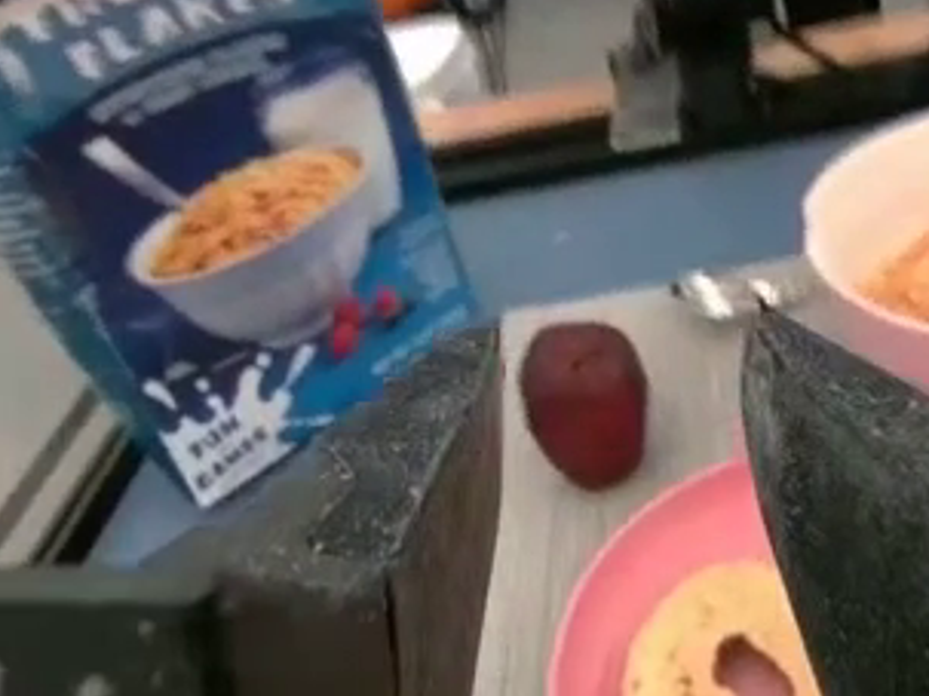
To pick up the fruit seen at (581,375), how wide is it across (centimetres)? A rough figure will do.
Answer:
It measures about 5cm.
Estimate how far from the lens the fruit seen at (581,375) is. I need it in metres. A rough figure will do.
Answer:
Roughly 0.43m.
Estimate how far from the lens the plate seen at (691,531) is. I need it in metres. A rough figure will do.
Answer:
I'd say 0.41m.
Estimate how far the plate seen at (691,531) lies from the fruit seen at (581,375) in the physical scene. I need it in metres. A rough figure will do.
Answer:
Estimated: 0.08m.
